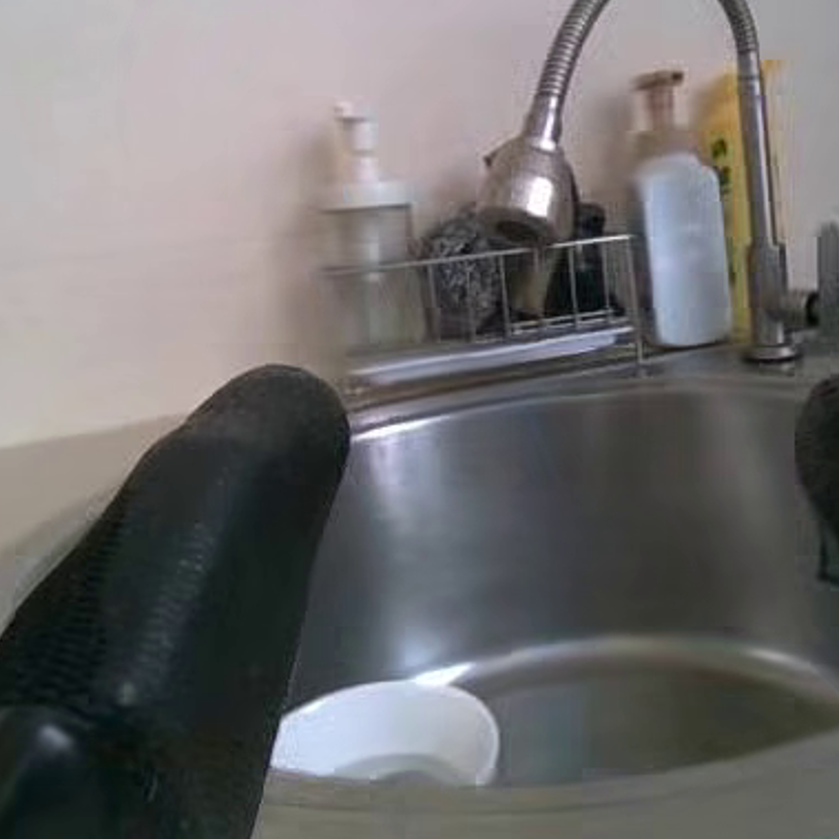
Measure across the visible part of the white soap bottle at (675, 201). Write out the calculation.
Actual size: about 18.3 cm
Endpoints: (661, 74), (691, 345)
Size in pixels = sqrt((691 - 661)^2 + (345 - 74)^2) = 273 px
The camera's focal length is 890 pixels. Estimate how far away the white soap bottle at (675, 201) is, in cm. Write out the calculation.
Depth = focal length * actual size / size in pixels = 890 * 18.3 / 273 = 59.7 cm
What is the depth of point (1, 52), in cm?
54.1
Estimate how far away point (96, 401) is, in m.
0.568
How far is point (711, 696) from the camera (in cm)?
47.6
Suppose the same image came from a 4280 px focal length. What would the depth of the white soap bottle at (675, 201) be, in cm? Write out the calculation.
Depth = focal length * actual size / size in pixels = 4280 * 18.3 / 273 = 286.9 cm
